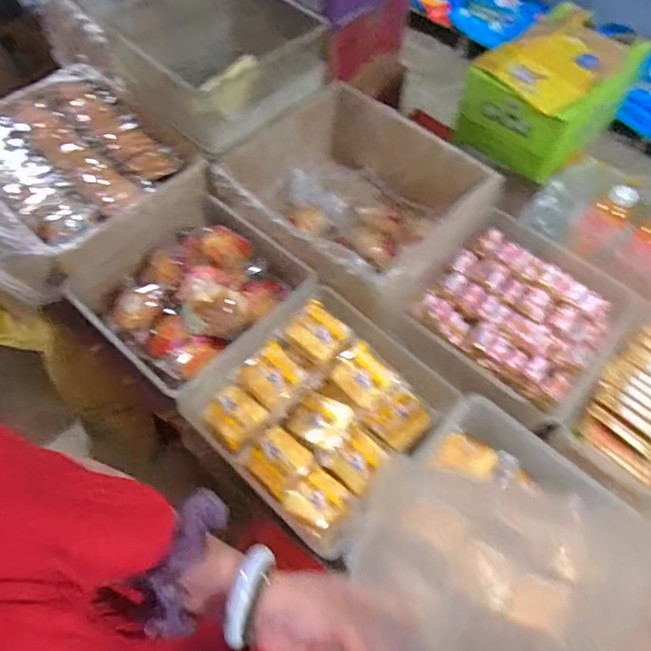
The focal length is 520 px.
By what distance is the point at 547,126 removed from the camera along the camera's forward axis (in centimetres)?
105.8

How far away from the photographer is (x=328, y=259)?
2.711 feet

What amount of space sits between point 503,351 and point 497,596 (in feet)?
1.195

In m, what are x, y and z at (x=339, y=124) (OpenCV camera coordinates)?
(0.027, -0.395, 1.025)

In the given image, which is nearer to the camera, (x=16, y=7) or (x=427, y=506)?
(x=427, y=506)

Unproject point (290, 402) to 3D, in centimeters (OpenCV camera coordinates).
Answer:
(-5.1, 11.3, 76.7)

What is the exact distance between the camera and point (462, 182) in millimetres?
957

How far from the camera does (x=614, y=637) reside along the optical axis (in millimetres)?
604

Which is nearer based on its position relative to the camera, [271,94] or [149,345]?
[149,345]

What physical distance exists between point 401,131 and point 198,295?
0.486 meters

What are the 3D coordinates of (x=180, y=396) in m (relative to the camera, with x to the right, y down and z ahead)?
(-0.204, 0.100, 0.737)

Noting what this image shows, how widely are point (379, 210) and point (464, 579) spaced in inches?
26.78

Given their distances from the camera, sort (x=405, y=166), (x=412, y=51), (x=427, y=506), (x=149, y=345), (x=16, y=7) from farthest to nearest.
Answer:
1. (x=412, y=51)
2. (x=16, y=7)
3. (x=405, y=166)
4. (x=149, y=345)
5. (x=427, y=506)

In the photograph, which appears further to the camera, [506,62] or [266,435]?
[506,62]

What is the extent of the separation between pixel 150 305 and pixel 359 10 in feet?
2.399

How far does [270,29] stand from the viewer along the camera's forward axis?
3.334 feet

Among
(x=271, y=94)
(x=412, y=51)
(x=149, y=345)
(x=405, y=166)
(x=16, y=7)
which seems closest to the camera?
(x=149, y=345)

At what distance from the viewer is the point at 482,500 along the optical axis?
0.706m

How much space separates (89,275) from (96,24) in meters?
0.569

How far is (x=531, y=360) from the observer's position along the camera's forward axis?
2.728 ft

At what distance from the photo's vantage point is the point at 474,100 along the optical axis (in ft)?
3.580

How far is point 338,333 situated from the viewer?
0.813m

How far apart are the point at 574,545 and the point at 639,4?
1944 millimetres
